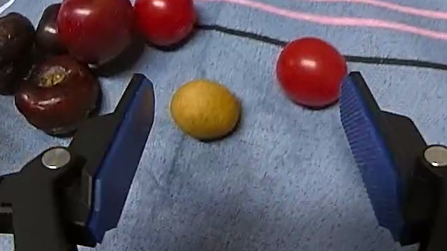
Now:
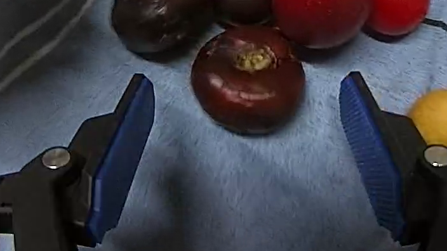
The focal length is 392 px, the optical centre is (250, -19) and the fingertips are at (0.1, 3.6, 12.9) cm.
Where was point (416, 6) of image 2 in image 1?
[179, 16]
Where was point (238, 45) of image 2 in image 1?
[43, 70]
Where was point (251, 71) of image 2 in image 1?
[49, 86]
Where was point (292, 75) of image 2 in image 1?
[78, 85]
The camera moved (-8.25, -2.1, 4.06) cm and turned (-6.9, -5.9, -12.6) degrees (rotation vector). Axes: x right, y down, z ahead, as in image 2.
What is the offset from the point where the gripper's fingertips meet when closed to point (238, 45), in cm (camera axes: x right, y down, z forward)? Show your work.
Match in image 1: (43, 70)
Lens distortion: too large to triangulate
Estimated depth ≈ 13.7 cm
Right of the camera = (x − centre x) × depth / focal length = (238 − 250) × 13.7 / 392 = -0.4 cm
Down from the camera = (y − centre y) × depth / focal length = (45 − (-19)) × 13.7 / 392 = 2.2 cm
From the fingertips = (right, down, depth) − fingertips = (-0.4, 2.2, 13.7) − (0.1, 3.6, 12.9) = (-0.5, -1.4, 0.8) cm
Between the fingers? maybe
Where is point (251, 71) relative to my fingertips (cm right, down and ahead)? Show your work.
Match in image 1: (49, 86)
Lens distortion: too large to triangulate
Estimated depth ≈ 13.0 cm
Right of the camera = (x − centre x) × depth / focal length = (251 − 250) × 13.0 / 392 = 0.0 cm
Down from the camera = (y − centre y) × depth / focal length = (71 − (-19)) × 13.0 / 392 = 3.0 cm
From the fingertips = (right, down, depth) − fingertips = (0.0, 3.0, 13.0) − (0.1, 3.6, 12.9) = (-0.1, -0.6, 0.1) cm
Between the fingers? yes
